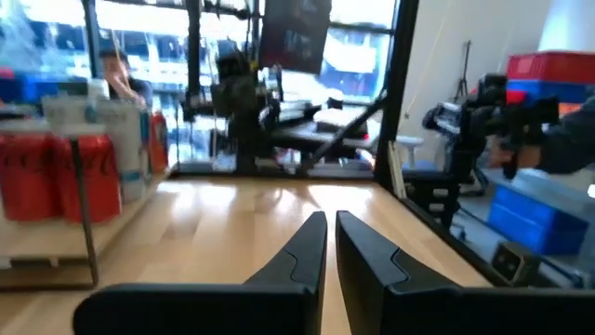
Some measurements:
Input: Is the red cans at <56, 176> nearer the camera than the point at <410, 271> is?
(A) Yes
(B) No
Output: (B) No
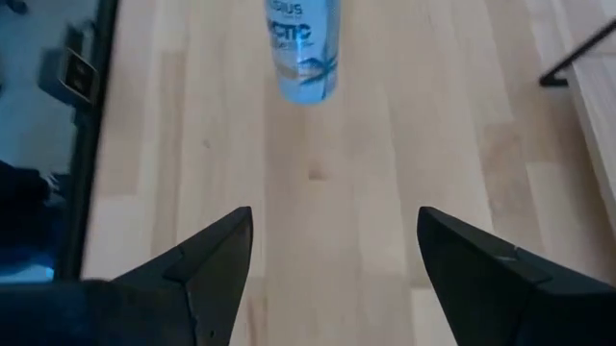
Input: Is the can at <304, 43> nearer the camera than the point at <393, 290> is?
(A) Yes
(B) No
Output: (A) Yes
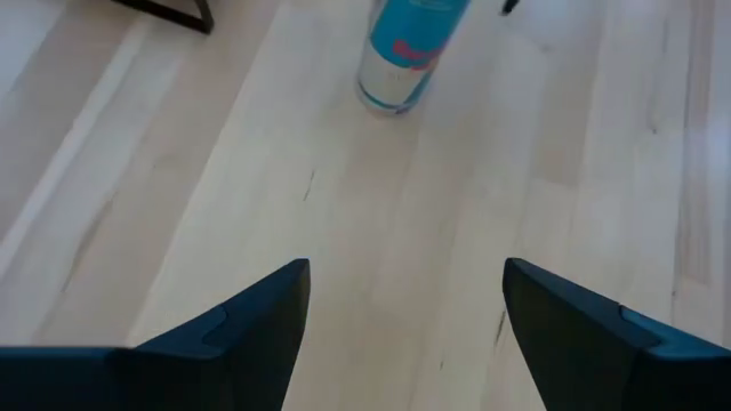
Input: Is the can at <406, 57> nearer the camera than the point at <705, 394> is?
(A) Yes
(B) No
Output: (B) No
